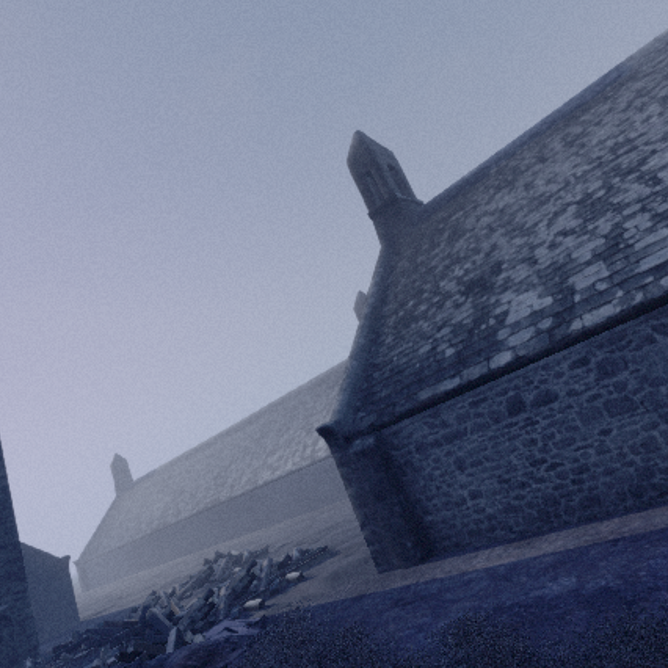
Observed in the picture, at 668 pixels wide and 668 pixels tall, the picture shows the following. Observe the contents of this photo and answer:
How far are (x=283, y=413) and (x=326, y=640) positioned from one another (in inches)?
1408

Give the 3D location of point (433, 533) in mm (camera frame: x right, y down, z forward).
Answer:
(2046, 4053, 10647)

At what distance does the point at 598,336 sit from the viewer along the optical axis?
333 inches

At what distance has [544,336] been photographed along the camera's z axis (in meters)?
8.93

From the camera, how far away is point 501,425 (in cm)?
958

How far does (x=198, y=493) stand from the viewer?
44915mm

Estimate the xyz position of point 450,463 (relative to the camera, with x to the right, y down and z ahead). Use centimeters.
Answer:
(234, 255, 1028)

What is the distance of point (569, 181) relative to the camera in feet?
37.5

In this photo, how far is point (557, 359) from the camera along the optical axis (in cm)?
886

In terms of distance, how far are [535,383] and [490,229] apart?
5.09 m

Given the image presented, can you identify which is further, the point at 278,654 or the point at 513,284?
the point at 513,284

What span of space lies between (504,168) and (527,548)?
10.4 meters

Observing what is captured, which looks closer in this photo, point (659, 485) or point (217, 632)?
point (659, 485)

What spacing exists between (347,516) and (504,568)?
1606 centimetres

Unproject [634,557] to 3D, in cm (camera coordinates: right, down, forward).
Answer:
(381, 280, 663)

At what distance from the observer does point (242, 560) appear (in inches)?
864

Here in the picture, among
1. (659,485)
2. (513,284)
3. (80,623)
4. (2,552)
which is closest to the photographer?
(659,485)

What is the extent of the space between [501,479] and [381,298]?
21.8ft

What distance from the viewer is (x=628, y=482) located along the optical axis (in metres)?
8.35

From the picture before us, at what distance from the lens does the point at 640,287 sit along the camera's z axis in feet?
26.3

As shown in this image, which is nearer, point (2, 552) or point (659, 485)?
point (659, 485)

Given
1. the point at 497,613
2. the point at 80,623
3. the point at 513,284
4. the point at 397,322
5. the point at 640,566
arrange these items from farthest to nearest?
the point at 80,623 > the point at 397,322 > the point at 513,284 > the point at 497,613 > the point at 640,566

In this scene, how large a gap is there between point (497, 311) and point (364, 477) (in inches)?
179
